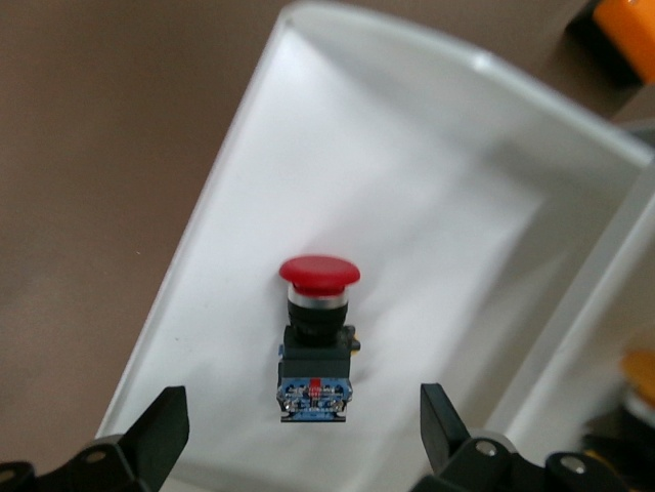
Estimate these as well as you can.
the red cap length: 4.1 centimetres
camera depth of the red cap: 20.1 centimetres
